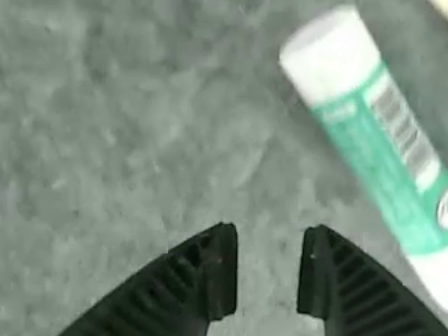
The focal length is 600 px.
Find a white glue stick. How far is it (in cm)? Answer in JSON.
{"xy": [335, 67], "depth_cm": 13.1}
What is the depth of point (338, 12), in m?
0.138
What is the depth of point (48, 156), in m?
0.157
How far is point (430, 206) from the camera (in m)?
0.142
